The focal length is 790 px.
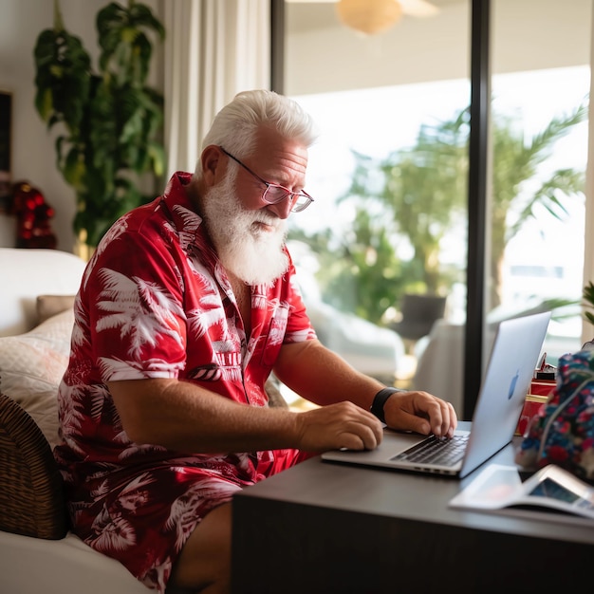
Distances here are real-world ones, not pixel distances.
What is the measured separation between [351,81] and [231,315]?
9.06 ft

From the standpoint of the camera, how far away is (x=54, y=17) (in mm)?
3984

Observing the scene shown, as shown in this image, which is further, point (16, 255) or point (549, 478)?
point (16, 255)

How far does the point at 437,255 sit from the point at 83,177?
6.05ft

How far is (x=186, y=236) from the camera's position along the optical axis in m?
1.60

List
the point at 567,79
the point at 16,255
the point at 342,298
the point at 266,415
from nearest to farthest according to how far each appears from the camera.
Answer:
the point at 266,415 < the point at 16,255 < the point at 567,79 < the point at 342,298

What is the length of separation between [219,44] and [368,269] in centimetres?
143

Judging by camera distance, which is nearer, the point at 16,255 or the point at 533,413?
the point at 533,413

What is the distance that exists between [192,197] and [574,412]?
1.00 meters

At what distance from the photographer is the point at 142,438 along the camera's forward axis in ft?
4.49

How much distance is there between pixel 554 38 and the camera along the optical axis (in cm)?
363

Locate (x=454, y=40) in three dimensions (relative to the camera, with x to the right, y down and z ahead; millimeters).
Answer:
(793, -1289, 3975)

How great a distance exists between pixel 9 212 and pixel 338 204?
5.51ft

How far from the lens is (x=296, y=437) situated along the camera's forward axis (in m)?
1.31

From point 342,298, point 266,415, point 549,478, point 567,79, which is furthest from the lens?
point 342,298

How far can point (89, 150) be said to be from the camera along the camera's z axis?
3625 mm

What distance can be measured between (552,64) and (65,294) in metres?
2.49

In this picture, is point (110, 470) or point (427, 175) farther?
point (427, 175)

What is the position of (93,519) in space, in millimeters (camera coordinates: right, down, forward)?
(-382, 417, 1485)

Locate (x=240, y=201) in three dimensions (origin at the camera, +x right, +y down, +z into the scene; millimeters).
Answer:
(-121, -205, 1700)

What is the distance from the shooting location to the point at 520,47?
3711mm

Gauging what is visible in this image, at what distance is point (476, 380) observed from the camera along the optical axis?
11.2 ft

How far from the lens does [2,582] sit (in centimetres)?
157
